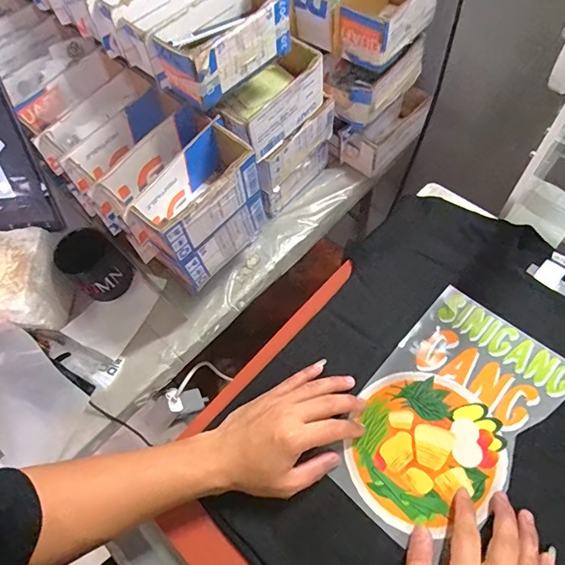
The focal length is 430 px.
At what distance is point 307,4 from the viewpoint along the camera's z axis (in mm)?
636

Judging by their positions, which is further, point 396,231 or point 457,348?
point 396,231

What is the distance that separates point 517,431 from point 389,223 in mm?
278

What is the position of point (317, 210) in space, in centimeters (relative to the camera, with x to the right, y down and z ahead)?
(6.1, -12.5, 74.1)

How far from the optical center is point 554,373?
456 millimetres

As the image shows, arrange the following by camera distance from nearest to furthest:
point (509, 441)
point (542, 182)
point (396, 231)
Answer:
point (509, 441)
point (396, 231)
point (542, 182)

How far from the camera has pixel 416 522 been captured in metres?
0.41

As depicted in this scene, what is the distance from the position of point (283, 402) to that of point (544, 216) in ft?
1.74

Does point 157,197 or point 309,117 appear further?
point 309,117

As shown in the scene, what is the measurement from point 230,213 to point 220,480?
1.020 ft

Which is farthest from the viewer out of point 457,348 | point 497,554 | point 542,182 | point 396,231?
point 542,182

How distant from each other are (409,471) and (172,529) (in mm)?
246

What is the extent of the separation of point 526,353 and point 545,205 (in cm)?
33.0

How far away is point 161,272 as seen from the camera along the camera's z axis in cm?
70.4

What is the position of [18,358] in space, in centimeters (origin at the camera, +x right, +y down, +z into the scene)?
(-38.7, 11.1, 62.6)

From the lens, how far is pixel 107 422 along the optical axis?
60.9 cm

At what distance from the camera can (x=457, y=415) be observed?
1.463ft

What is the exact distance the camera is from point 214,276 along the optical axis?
69.8cm

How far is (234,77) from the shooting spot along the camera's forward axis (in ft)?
1.67

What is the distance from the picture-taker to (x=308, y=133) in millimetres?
641

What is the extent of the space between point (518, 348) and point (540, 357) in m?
0.02

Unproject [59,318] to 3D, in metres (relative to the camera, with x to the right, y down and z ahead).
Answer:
(-0.343, 0.055, 0.657)

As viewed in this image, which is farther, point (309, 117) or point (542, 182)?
point (542, 182)
